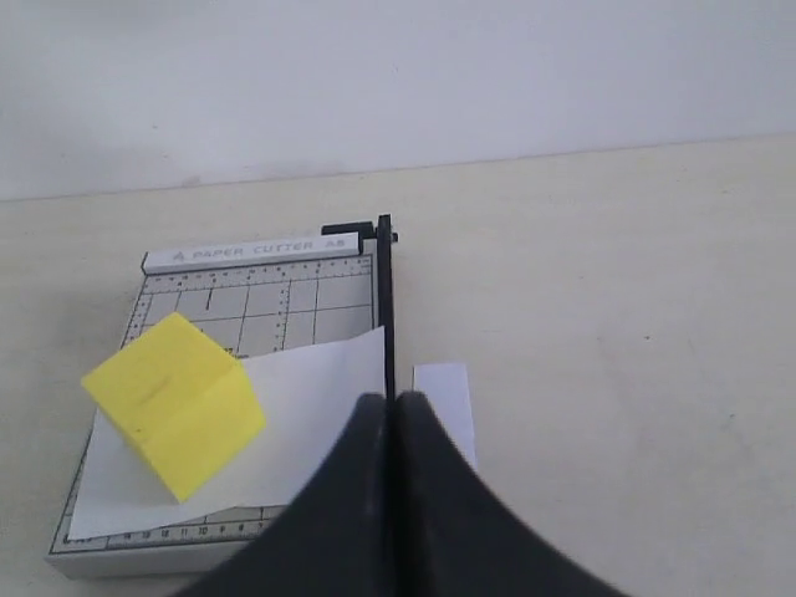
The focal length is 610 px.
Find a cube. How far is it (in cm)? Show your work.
Pixel: (175, 394)
Endpoints: (131, 342), (231, 458)
Span in pixels = sqrt((231 - 131)**2 + (458 - 342)**2) = 153 px
Actual span ~ 8.4 cm
Depth = focal length * actual span / span in pixels = 610 * 8.4 / 153 = 33.5 cm
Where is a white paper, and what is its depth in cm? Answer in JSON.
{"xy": [307, 388], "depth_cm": 37.7}
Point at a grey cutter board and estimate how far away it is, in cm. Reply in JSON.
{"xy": [258, 310], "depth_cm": 42.7}
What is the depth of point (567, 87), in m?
0.53
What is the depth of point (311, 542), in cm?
7.0
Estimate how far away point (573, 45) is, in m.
0.50
